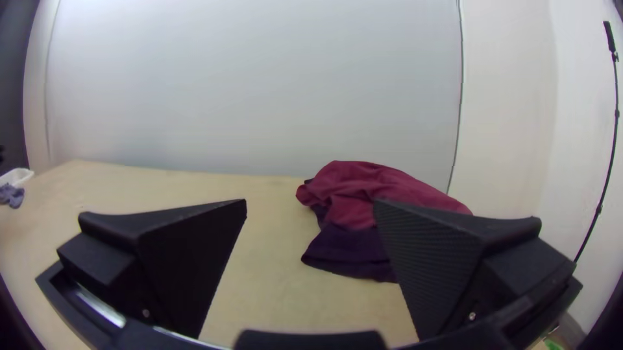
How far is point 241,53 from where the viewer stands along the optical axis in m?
0.537

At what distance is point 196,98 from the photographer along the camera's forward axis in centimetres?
55.2

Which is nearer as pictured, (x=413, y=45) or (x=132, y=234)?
(x=132, y=234)

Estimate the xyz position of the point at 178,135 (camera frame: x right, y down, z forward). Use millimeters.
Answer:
(-390, -39, 570)

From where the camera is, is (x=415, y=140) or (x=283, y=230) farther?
(x=415, y=140)

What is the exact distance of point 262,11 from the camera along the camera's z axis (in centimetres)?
51.3

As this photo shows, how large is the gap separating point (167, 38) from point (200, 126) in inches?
11.57

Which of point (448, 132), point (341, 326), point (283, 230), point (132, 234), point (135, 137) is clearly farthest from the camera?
point (448, 132)

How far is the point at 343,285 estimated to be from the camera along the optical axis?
222 millimetres

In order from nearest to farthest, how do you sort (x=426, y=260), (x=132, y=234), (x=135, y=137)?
(x=132, y=234) < (x=426, y=260) < (x=135, y=137)

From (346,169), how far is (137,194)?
0.456m

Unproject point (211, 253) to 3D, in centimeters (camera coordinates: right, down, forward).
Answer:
(-3.9, 4.1, 7.3)

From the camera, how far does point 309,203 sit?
37.9 cm

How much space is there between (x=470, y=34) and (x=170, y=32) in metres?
0.962

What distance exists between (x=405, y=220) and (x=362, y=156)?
0.570 metres

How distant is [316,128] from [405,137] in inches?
10.90

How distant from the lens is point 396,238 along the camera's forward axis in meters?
0.085

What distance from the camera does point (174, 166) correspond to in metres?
0.588

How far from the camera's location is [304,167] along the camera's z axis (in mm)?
628

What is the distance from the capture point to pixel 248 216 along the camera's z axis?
1.204ft

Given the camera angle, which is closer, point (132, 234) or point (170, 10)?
point (132, 234)

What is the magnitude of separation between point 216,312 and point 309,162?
1.595 ft

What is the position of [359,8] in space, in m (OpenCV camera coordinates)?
(0.136, -0.399, 0.535)
